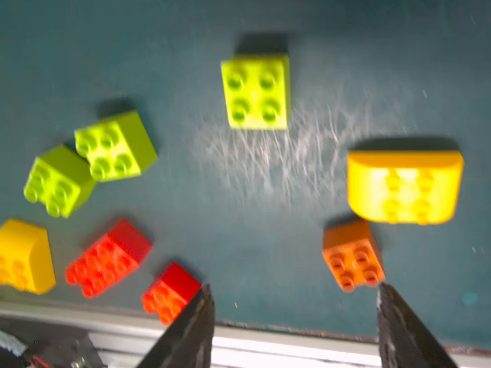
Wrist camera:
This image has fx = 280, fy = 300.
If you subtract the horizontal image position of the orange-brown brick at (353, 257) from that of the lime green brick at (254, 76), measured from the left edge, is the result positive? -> No
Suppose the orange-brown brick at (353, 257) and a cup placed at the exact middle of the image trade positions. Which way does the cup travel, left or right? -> Right
